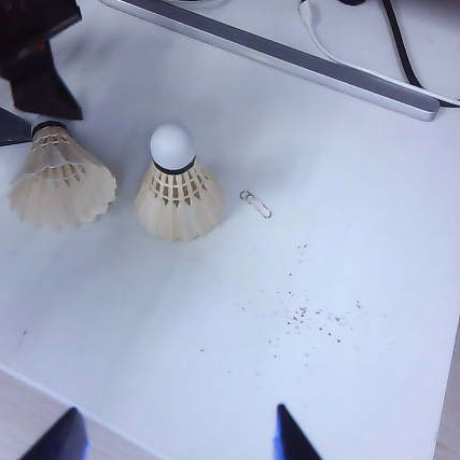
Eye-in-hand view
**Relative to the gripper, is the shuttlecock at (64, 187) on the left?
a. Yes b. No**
a

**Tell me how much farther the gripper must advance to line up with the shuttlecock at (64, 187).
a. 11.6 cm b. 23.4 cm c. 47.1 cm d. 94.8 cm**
b

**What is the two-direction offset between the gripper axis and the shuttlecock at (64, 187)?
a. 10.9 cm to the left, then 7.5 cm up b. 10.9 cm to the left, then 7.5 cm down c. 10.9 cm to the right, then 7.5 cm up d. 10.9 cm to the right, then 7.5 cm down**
b

